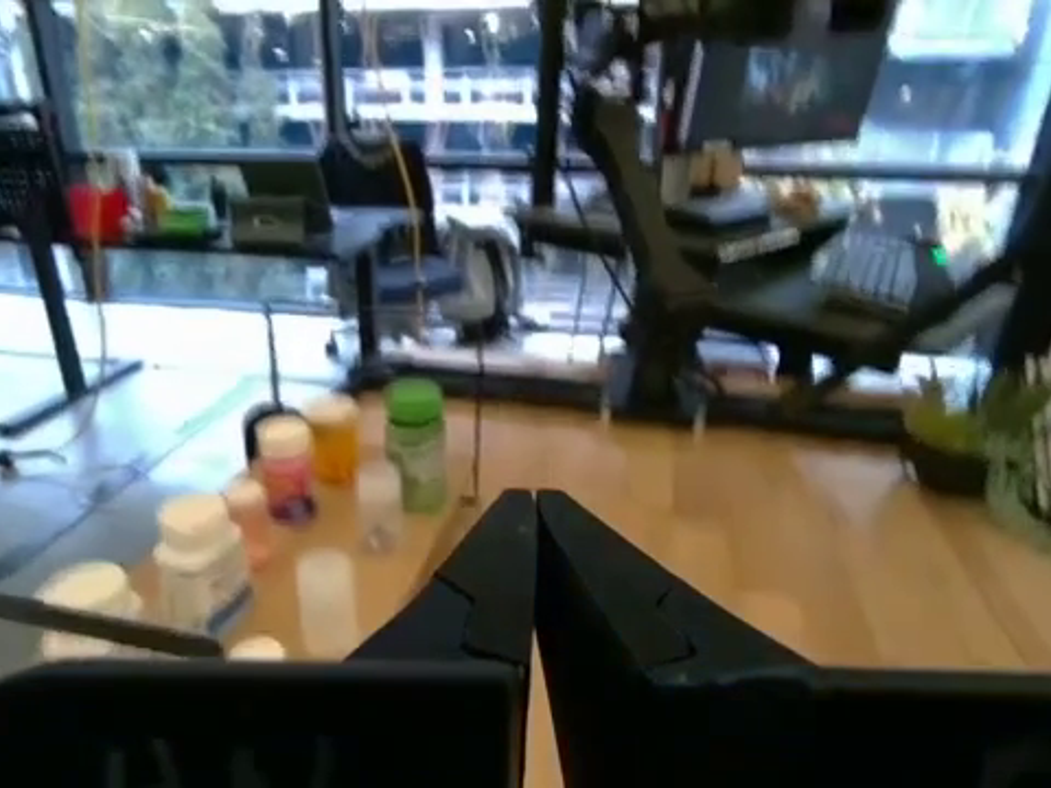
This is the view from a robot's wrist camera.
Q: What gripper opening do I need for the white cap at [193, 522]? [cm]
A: approx. 4.3 centimetres
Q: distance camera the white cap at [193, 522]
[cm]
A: approx. 42.2 centimetres
